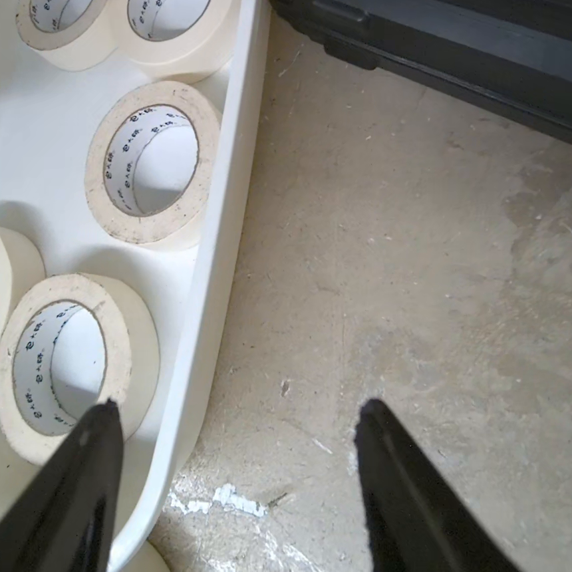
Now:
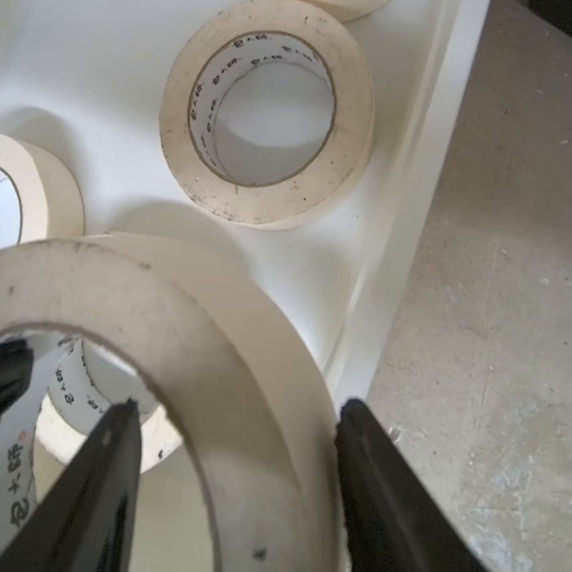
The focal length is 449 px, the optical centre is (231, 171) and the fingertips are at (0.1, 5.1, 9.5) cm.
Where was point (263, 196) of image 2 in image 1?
[157, 220]
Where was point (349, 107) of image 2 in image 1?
[207, 144]
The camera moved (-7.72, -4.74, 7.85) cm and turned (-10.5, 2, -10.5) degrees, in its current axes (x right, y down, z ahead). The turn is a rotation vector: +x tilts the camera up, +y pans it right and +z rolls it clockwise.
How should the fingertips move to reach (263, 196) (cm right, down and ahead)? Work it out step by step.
Same point in image 1: (157, 220)
Lens distortion: small
Without the rotation = (157, 220) rotated by (10.5, -2, 10.5) degrees = (141, 122)
Disparity in x = 141 - 263 = -122 px
Pixels from centre = 141 - 231 = -90 px
Depth = (focal length * move right - pixels from centre * move ahead) / disparity = (449 * (-7.72) - (-90) * 7.85) / (-122) = (-3466.28 - (-706.5)) / (-122) = -2759.78 / (-122) = 22.6 cm
Right of the camera = (x - centre x) * depth / focal length = (263 - 231) * 22.6 / 449 = 1.6 cm
Down from the camera = (y - centre y) * depth / focal length = (196 - 171) * 22.6 / 449 = 1.3 cm
From the fingertips = (right, down, depth) - fingertips = (1.6, 1.3, 22.6) - (0.1, 5.1, 9.5) = (1.5, -3.8, 13.1) cm
Would the fingertips close on that exact spot? no
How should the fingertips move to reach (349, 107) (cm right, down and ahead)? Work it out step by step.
Same point in image 1: (207, 144)
Lens distortion: small
Without the rotation = (207, 144) rotated by (10.5, -2, 10.5) degrees = (204, 54)
Disparity in x = 204 - 349 = -145 px
Pixels from centre = 204 - 231 = -27 px
Depth = (focal length * move right - pixels from centre * move ahead) / disparity = (449 * (-7.72) - (-27) * 7.85) / (-145) = (-3466.28 - (-211.95)) / (-145) = -3254.33 / (-145) = 22.4 cm
Right of the camera ~ 5.9 cm
Down from the camera ~ -3.0 cm
From the fingertips = (right, down, depth) - fingertips = (5.9, -3.0, 22.4) - (0.1, 5.1, 9.5) = (5.8, -8.1, 12.9) cm
Would the fingertips close on that exact spot? no
